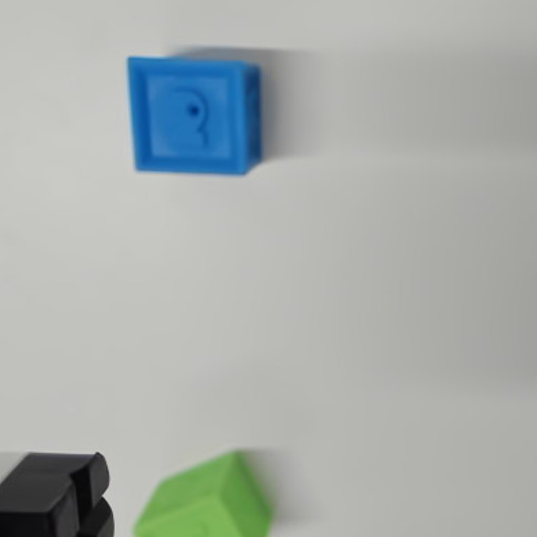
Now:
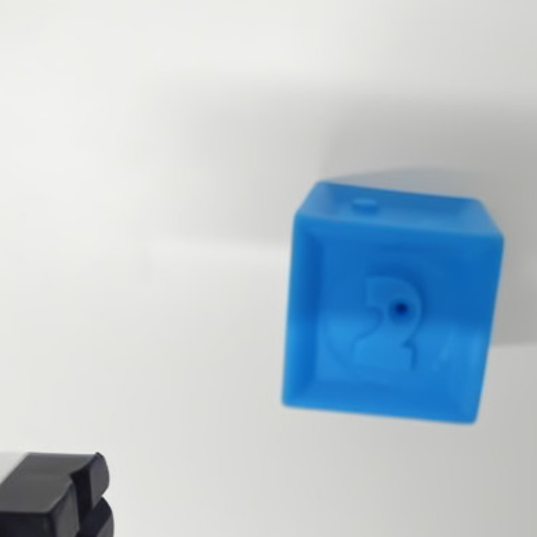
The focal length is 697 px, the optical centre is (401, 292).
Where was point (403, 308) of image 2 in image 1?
[195, 110]
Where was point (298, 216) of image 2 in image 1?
[130, 58]
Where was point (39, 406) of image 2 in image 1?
[8, 218]
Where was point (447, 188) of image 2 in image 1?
[237, 58]
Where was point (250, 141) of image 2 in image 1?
[117, 38]
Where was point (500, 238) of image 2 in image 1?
[239, 64]
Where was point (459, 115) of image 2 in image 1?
[237, 13]
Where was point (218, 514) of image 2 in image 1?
[126, 283]
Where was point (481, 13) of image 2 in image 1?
out of view
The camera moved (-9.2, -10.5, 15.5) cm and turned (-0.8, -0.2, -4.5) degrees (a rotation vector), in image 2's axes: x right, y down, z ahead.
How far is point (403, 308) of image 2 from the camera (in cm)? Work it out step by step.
Match in image 1: (195, 110)
Lens distortion: small
Corrected for the turn = (195, 110) rotated by (0.8, 0.2, 4.5) degrees = (212, 84)
Disparity in y = 84 - 308 = -224 px
Pixels from centre = 84 - 292 = -208 px
Depth = (focal length * move down - pixels from centre * move ahead) / disparity = (697 * (-10.5) - (-208) * 15.5) / (-224) = (-7318.5 - (-3224)) / (-224) = -4094.5 / (-224) = 18.3 cm
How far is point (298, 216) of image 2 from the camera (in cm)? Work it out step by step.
Match in image 1: (130, 58)
Lens distortion: small
Corrected for the turn = (130, 58) rotated by (0.8, 0.2, 4.5) degrees = (151, 27)
Disparity in y = 27 - 216 = -189 px
Pixels from centre = 27 - 292 = -265 px
Depth = (focal length * move down - pixels from centre * move ahead) / disparity = (697 * (-10.5) - (-265) * 15.5) / (-189) = (-7318.5 - (-4107.5)) / (-189) = -3211 / (-189) = 17.0 cm
